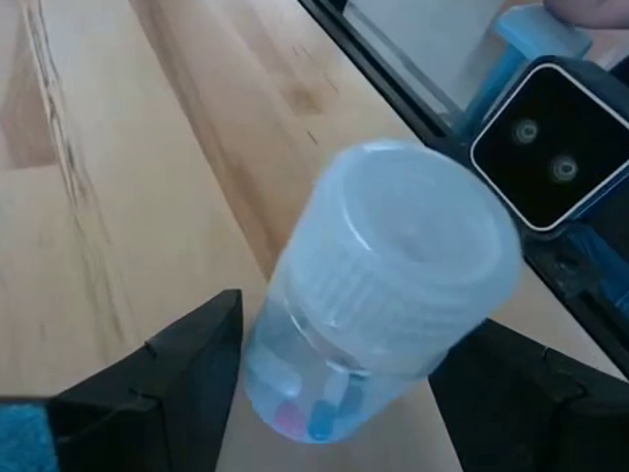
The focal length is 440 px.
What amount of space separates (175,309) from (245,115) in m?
0.09

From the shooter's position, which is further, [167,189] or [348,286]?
[167,189]

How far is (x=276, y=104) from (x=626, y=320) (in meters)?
0.15

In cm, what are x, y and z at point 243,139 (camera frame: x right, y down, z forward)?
(-2.7, -3.6, 16.0)

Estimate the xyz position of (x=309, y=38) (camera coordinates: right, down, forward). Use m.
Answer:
(-0.003, -0.102, 0.225)

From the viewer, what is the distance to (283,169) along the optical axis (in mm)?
156

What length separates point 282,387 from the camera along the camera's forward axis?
0.09 meters

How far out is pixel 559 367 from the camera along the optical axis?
0.07 meters

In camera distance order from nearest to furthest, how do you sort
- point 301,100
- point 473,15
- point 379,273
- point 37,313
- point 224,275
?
point 379,273, point 37,313, point 224,275, point 301,100, point 473,15

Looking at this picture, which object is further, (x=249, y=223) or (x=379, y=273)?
(x=249, y=223)

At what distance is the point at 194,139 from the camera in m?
0.15

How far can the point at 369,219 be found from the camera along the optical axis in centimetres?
6.6

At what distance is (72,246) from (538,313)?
0.474 feet

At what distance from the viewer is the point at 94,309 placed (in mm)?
104

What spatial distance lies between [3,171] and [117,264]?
0.05 m

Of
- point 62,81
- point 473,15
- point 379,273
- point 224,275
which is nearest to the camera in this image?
point 379,273

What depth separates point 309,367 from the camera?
0.08 meters

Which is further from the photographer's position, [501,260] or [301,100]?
[301,100]

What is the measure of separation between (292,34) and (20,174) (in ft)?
0.49

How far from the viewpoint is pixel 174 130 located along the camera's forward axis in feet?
0.50

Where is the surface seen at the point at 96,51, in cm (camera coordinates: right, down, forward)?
(-8.6, -7.3, 16.8)

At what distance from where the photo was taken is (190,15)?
207 millimetres

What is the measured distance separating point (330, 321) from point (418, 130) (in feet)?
0.47
